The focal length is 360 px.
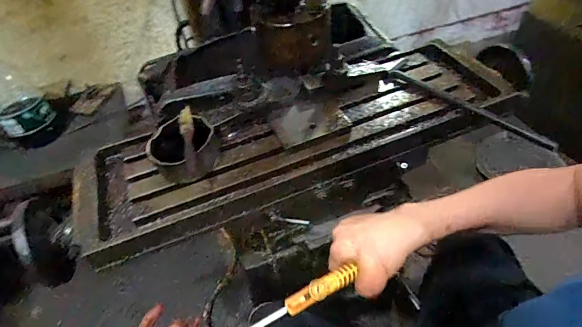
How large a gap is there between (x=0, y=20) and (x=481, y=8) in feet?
8.307

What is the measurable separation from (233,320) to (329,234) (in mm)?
780

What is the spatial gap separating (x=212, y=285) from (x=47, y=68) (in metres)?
1.233

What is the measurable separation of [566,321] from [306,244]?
50.7 centimetres

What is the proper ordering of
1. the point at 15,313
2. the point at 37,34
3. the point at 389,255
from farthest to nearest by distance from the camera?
the point at 37,34 → the point at 15,313 → the point at 389,255

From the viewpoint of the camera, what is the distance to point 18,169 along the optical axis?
1313mm

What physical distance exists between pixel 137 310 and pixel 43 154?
0.678 meters

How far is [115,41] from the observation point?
1584 millimetres

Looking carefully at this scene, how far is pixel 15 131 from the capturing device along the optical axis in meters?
1.275

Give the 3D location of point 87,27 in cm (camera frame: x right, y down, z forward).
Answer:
(-86.5, -57.9, 152.5)

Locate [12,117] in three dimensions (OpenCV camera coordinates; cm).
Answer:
(-96.5, -16.1, 124.8)

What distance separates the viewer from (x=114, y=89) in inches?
63.88

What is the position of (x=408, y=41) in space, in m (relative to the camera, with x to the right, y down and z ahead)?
(0.781, -0.810, 2.383)

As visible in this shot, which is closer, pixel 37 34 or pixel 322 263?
pixel 322 263

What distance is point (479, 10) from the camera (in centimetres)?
226.9

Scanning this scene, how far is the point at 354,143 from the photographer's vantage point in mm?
643

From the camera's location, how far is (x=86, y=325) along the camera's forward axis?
1.303m

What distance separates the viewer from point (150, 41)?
1.609m

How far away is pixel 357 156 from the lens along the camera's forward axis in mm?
632

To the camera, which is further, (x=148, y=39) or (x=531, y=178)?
(x=148, y=39)

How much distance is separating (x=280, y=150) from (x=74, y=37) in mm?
1413

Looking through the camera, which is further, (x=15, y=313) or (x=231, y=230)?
(x=15, y=313)

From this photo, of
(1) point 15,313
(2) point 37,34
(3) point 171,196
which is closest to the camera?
(3) point 171,196
